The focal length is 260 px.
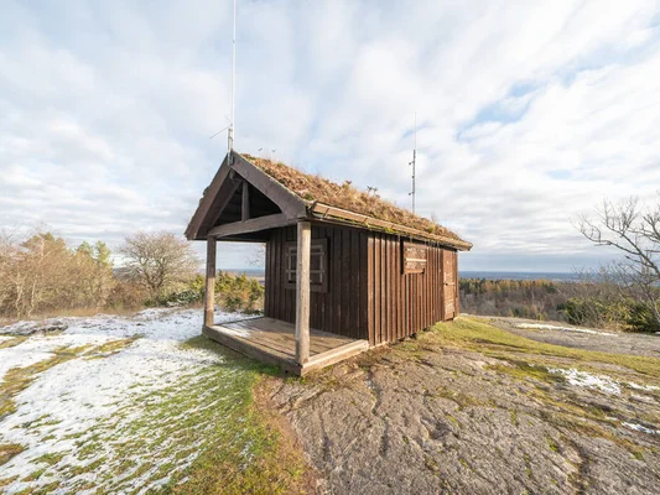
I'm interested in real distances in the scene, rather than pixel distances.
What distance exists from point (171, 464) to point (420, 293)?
5623mm

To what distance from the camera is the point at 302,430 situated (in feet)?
8.97

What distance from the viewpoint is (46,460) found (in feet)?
7.47

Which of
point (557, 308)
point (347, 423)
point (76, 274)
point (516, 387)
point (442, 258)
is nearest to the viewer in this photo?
point (347, 423)

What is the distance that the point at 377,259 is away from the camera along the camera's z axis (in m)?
5.16

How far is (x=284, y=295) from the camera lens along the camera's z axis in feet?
22.3

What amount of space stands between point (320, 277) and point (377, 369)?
2201mm

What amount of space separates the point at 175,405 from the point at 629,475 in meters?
4.47

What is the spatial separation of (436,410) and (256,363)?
2964 mm

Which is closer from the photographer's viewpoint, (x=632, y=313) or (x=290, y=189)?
(x=290, y=189)

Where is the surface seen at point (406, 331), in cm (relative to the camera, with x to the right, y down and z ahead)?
(173, 190, 596)

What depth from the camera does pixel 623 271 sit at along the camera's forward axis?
12972mm

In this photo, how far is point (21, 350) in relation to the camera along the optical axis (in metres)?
5.26

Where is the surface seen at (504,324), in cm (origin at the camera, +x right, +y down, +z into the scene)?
(584, 259, 889)

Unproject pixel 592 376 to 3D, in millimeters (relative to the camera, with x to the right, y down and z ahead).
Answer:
(4070, 2007, 4153)

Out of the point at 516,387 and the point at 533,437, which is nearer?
the point at 533,437

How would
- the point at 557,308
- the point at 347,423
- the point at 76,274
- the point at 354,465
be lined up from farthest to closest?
the point at 557,308 → the point at 76,274 → the point at 347,423 → the point at 354,465

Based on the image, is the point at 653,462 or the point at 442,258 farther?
the point at 442,258

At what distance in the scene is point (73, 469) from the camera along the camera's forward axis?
2.18 m

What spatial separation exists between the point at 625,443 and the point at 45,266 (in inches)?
612

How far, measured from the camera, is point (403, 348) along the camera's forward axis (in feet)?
17.8

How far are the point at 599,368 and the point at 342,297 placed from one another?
4588 millimetres

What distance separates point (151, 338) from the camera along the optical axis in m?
6.18
